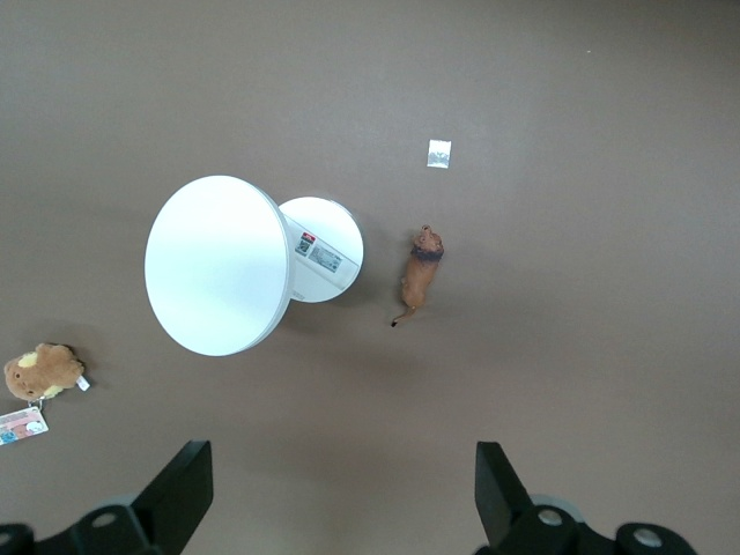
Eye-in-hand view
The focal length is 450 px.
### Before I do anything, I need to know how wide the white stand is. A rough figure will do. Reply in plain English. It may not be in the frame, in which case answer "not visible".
Measured across, the white stand comes to 0.10 m.

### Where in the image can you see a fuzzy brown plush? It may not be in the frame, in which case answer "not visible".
<42, 369>

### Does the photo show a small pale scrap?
Yep.

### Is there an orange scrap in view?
Nope.

